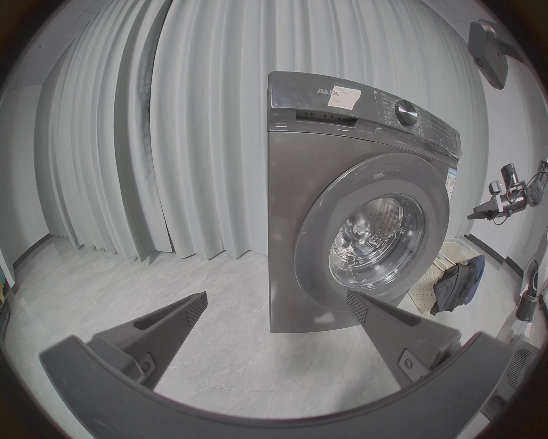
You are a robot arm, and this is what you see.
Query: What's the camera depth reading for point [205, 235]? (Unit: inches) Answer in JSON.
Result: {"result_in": 36.0}
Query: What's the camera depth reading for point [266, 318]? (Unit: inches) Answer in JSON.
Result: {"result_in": 24.0}
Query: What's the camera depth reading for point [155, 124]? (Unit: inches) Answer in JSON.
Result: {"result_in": 23.6}
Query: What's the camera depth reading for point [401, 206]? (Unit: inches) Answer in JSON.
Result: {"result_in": 13.4}
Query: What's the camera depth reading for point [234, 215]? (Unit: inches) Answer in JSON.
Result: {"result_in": 34.7}
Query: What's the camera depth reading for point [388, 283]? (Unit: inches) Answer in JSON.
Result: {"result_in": 14.7}
